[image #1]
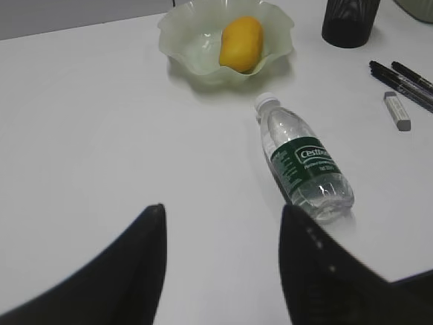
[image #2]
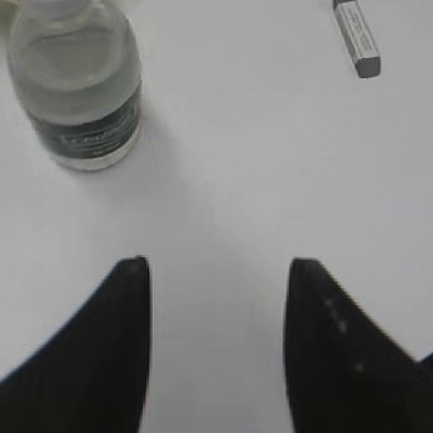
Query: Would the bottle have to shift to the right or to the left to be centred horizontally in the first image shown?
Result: Left.
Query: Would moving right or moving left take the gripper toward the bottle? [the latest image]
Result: Left.
